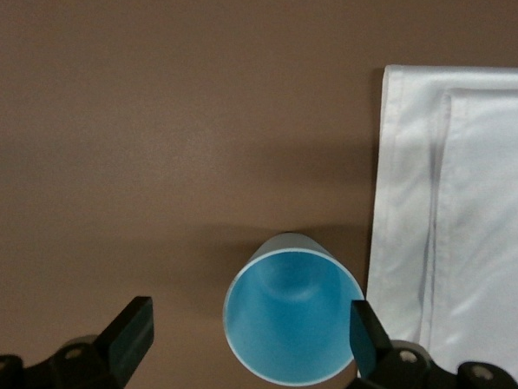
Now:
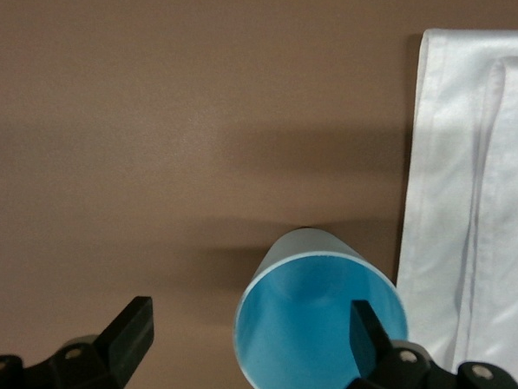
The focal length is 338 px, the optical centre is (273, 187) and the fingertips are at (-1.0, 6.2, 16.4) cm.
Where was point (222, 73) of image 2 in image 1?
[216, 100]
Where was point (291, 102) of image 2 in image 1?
[275, 125]
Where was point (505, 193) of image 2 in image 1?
[458, 201]
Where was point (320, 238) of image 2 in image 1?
[300, 241]
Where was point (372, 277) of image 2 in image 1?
[341, 273]
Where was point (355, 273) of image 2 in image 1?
[328, 270]
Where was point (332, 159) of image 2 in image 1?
[311, 172]
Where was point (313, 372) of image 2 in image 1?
[292, 353]
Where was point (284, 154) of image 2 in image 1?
[269, 168]
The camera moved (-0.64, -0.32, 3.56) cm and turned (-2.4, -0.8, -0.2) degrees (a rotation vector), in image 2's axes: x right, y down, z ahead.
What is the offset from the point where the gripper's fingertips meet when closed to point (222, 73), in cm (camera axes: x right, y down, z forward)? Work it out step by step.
In image 1: (216, 100)
Lens distortion: small
Corrected for the turn = (216, 100) rotated by (2.4, 0.8, 0.2) degrees = (221, 85)
Parallax in y = 85 - 73 = 12 px
Pixels from centre = 85 - 187 = -102 px
Depth = (focal length * move down - pixels from centre * move ahead) / parallax = (338 * (-0.32) - (-102) * 3.56) / 12 = (-108.16 - (-363.12)) / 12 = 254.96 / 12 = 21.2 cm
Right of the camera = (x - centre x) * depth / focal length = (222 - 273) * 21.2 / 338 = -3.2 cm
Down from the camera = (y - centre y) * depth / focal length = (73 - 187) * 21.2 / 338 = -7.2 cm
From the fingertips = (right, down, depth) - fingertips = (-3.2, -7.2, 21.2) - (-1.0, 6.2, 16.4) = (-2.2, -13.4, 4.8) cm
Between the fingers? no
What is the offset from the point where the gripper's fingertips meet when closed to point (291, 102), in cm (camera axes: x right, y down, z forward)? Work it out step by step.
In image 1: (275, 125)
Lens distortion: small
Corrected for the turn = (275, 125) rotated by (2.4, 0.8, 0.2) degrees = (280, 110)
Parallax in x = 280 - 291 = -11 px
Pixels from centre = 280 - 273 = 7 px
Depth = (focal length * move right - pixels from centre * move ahead) / parallax = (338 * (-0.64) - 7 * 3.56) / (-11) = (-216.32 - 24.92) / (-11) = -241.24 / (-11) = 21.9 cm
Right of the camera = (x - centre x) * depth / focal length = (291 - 273) * 21.9 / 338 = 1.2 cm
Down from the camera = (y - centre y) * depth / focal length = (102 - 187) * 21.9 / 338 = -5.5 cm
From the fingertips = (right, down, depth) - fingertips = (1.2, -5.5, 21.9) - (-1.0, 6.2, 16.4) = (2.2, -11.7, 5.5) cm
Between the fingers? no
